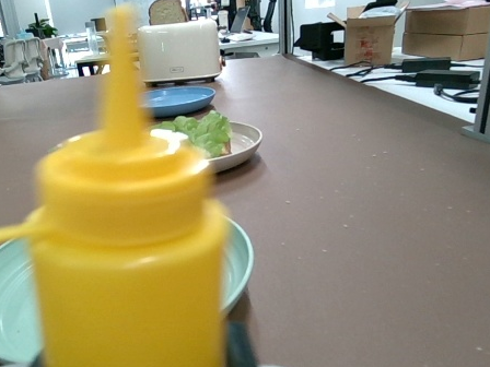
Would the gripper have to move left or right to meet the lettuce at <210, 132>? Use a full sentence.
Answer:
To grasp the lettuce at <210, 132>, the jaws have to slide right.
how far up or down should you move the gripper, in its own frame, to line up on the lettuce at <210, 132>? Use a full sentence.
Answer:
The up/down move of the end effector in its own frame that lines it up with the lettuce at <210, 132> is 3.4 inches up.
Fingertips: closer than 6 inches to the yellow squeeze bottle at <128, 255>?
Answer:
Yes
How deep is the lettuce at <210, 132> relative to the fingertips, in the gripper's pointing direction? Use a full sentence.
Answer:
Projected onto the approach axis, the distance from the fingertips to the lettuce at <210, 132> comes to 15.5 inches.
